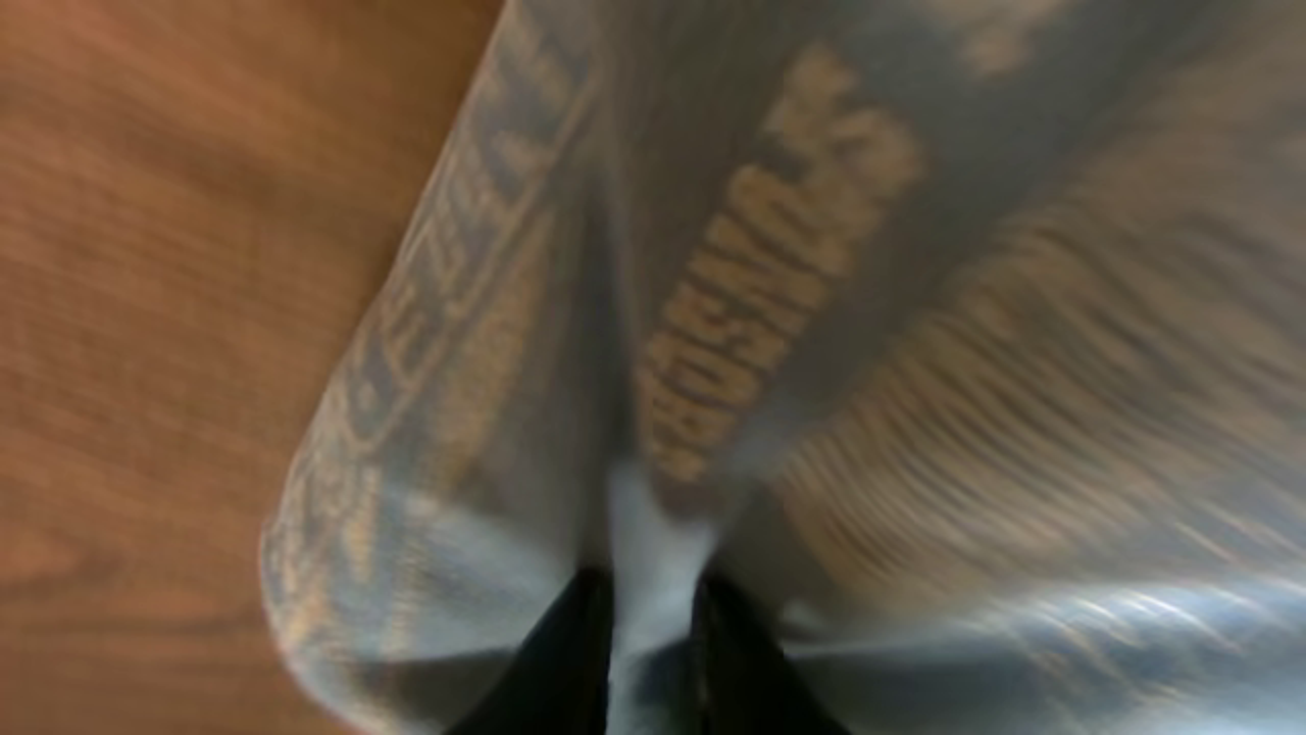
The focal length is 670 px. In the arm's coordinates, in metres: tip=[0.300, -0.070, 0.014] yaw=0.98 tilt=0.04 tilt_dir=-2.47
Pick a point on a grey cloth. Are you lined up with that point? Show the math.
Grey cloth: at (831, 329)
Where the gripper would land: (654, 525)
Error right in the picture ≈ 0.025 m
Error up in the picture ≈ 0.035 m
Picture right, in the arm's axes = (cos(yaw), sin(yaw)) = (cos(0.98), sin(0.98)) = (0.557, 0.830)
Picture up, in the arm's axes = (-sin(yaw), cos(yaw)) = (-0.830, 0.557)
Move = error right × picture right + error up × picture up = 0.025 × (0.557, 0.830) + 0.035 × (-0.830, 0.557) = (-0.015, 0.040) m
New position = tip + move = (0.300, -0.070) + (-0.015, 0.040) = (0.285, -0.030) m
Length of the move = √((-0.015)² + 0.040²) = 0.043 m
Lined up (within 0.02 m)? 0.043 ≥ 0.02, so no
